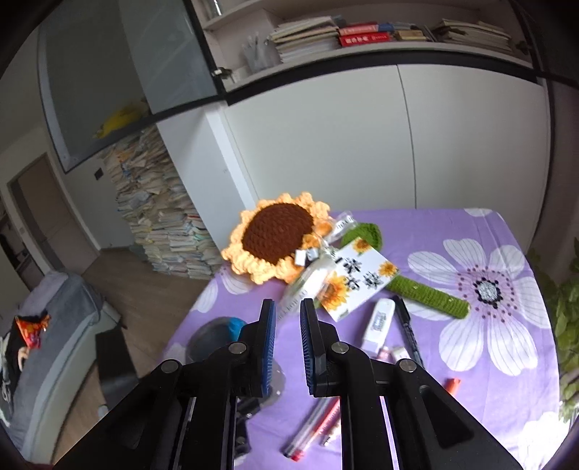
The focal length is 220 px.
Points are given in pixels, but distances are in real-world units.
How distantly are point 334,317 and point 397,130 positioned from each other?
19.88 inches

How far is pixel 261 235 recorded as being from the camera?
363 mm

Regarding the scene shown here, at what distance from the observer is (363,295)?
0.867 feet

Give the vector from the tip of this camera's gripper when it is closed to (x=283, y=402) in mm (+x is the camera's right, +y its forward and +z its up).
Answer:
(-5, 77, -137)

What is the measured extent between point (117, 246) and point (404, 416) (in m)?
3.36

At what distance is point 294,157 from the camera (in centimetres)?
63.1

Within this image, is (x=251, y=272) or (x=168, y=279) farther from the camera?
(x=168, y=279)

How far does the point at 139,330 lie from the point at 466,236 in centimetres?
156.1

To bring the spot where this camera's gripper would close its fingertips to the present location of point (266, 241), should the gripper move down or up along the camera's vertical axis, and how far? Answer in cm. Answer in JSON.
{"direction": "up", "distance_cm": 4.5}

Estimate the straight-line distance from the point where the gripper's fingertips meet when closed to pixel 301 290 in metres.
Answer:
0.15

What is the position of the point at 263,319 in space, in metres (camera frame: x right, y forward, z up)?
(-0.011, 0.100, -0.034)

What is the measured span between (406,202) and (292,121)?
0.41 m

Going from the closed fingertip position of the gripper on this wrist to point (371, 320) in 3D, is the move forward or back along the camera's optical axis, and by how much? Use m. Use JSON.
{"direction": "forward", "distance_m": 0.108}

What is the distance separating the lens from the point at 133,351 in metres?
0.97

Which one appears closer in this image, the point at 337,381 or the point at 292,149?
the point at 337,381

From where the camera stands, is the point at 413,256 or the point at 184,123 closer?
the point at 413,256

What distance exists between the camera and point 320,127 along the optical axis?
0.54m

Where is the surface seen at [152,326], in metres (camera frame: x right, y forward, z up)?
(-0.807, 1.100, -0.475)

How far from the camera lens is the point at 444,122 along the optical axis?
1.335 ft

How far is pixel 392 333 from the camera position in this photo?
9.17 inches

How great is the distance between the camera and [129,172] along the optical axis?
96.2 centimetres

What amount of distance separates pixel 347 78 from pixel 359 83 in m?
0.03

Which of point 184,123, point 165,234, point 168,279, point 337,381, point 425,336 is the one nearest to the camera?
point 337,381

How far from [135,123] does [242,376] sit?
51.0cm

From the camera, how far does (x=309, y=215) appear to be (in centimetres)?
39.1

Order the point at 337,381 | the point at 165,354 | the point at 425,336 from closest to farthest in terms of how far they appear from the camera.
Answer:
the point at 337,381 < the point at 425,336 < the point at 165,354

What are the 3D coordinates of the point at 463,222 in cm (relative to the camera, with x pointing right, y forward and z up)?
(33.4, 32.5, 4.6)
